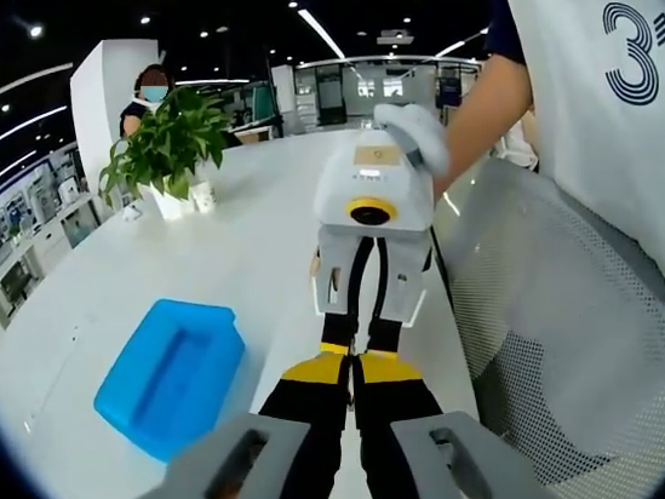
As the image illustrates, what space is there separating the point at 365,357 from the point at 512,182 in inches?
9.98

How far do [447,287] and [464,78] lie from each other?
6.197m

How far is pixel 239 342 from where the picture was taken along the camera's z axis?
0.809 feet

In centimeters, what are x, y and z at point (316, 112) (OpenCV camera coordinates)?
(-37.6, -295.9, 495.4)

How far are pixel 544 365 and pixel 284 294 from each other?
12.19 inches

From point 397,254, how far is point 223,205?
59.1cm

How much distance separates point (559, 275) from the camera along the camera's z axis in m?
0.165

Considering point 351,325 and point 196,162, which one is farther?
point 196,162

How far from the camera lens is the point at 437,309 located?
26.9cm

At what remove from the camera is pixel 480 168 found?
0.915ft

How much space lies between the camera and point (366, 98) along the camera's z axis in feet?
15.568

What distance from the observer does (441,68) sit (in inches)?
165.12

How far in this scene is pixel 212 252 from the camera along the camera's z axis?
0.438 meters

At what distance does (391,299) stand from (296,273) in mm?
210

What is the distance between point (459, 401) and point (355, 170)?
0.204 meters

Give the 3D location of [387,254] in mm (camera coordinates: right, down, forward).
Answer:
(39, 4, 180)

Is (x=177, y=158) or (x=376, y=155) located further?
(x=177, y=158)

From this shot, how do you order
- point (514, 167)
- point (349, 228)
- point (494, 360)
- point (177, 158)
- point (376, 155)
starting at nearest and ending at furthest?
point (376, 155)
point (349, 228)
point (494, 360)
point (514, 167)
point (177, 158)

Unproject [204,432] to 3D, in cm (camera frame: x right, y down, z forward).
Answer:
(-11.5, 16.1, 15.9)

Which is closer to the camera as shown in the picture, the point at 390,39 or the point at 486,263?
the point at 486,263

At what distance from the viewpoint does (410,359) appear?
22.2cm

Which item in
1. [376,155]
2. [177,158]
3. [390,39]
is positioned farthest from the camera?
[390,39]

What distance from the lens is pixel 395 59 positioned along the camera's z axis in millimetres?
4243
